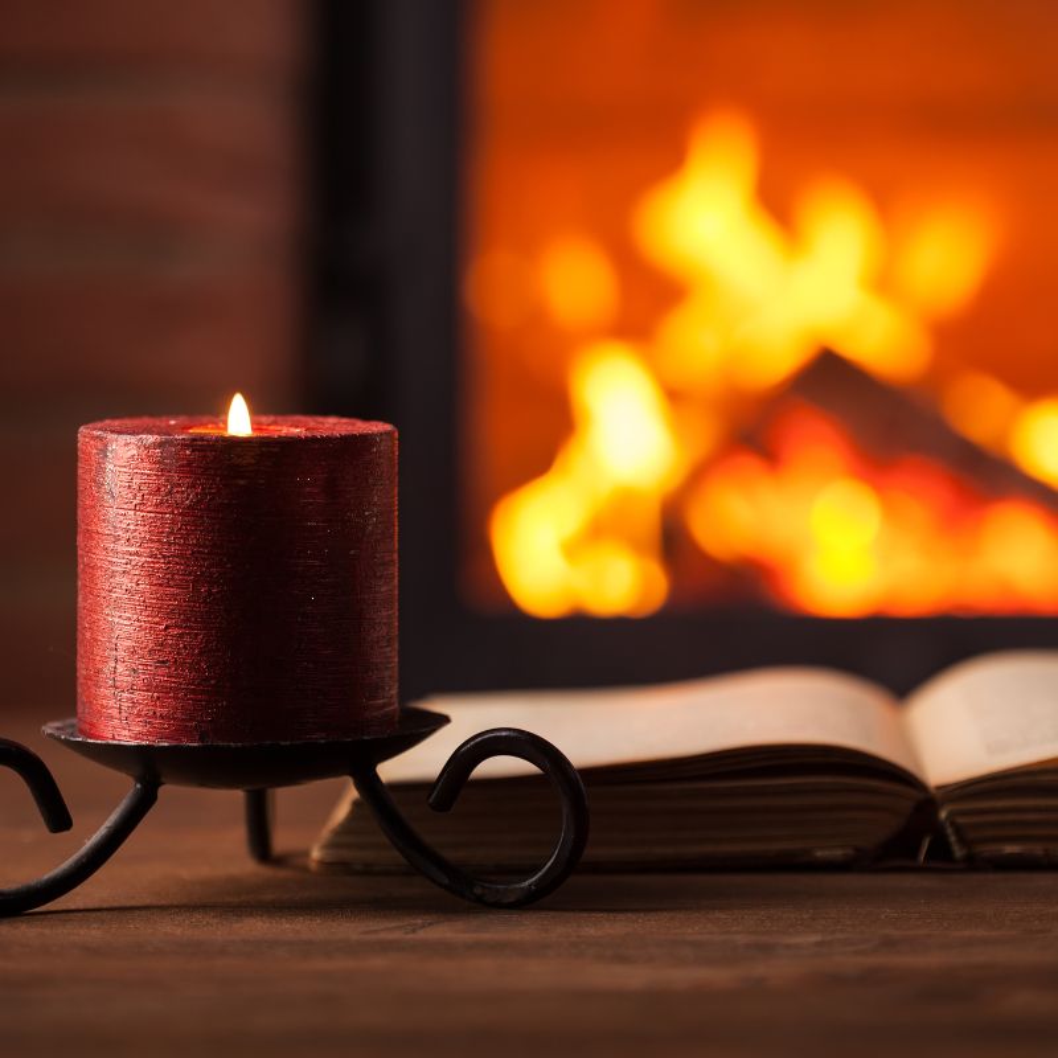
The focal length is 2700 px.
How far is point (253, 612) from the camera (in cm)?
60.4
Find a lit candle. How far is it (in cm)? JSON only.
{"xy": [236, 578], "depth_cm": 60.4}
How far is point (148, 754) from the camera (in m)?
0.60
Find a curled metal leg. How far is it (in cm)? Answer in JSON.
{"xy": [450, 796], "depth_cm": 62.7}
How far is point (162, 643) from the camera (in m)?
0.61
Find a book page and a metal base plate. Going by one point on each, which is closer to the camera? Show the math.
Book page: at (671, 720), depth ~ 72.8 cm
Metal base plate: at (246, 757), depth ~ 59.7 cm
Comparison: 59.7 < 72.8
Closer: metal base plate
